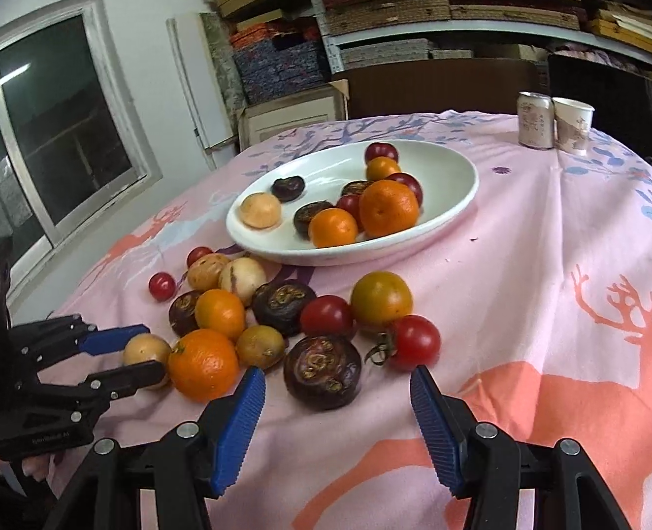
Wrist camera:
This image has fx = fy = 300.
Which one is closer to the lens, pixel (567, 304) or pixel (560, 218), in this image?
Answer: pixel (567, 304)
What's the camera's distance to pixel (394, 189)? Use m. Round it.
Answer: 0.22
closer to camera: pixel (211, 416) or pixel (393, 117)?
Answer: pixel (211, 416)
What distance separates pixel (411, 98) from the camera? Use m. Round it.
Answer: 1.10
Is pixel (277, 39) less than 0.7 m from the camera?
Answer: no
